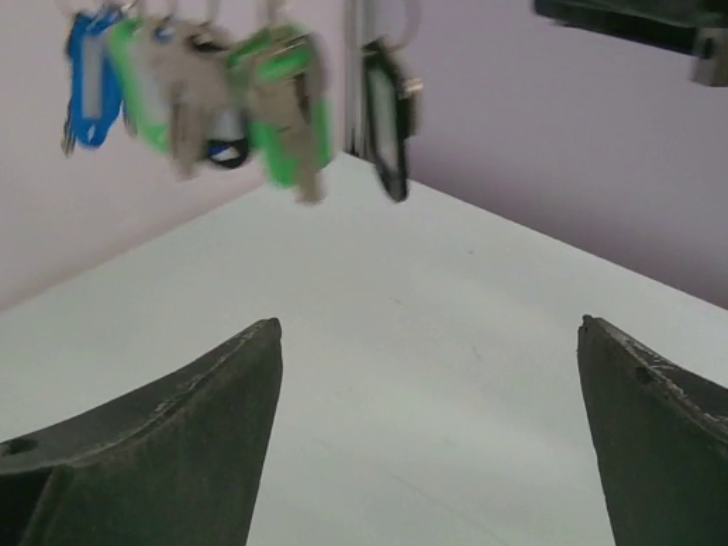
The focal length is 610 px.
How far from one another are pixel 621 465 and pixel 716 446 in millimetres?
42

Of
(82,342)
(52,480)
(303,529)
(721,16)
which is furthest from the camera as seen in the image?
(82,342)

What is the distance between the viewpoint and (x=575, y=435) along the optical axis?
547 mm

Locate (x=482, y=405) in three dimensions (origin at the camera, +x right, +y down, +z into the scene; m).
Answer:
(0.115, 0.128, 0.577)

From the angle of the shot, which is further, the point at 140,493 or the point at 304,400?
the point at 304,400

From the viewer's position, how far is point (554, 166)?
820 mm

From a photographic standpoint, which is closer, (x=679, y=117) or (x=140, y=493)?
(x=140, y=493)

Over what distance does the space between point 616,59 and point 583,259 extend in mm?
254

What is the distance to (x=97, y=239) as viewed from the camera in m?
0.746

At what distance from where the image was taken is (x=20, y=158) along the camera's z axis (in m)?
0.641

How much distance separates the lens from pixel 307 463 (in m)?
0.529

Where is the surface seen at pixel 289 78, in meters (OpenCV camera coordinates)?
(-0.019, -0.050, 0.156)

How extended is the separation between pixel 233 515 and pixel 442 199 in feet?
2.617

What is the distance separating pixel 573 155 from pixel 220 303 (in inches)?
19.38

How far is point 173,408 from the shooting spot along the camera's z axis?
0.095 meters

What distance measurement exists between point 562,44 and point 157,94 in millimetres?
672

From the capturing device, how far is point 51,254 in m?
0.709

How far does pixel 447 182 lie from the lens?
0.956 m

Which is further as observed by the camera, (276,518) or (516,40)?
(516,40)

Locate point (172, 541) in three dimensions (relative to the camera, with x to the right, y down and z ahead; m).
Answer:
(-0.027, 0.039, 0.092)

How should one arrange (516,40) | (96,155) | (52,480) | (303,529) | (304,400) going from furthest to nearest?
(516,40)
(96,155)
(304,400)
(303,529)
(52,480)

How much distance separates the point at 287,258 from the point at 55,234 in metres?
0.251

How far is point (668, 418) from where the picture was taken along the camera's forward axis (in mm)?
88
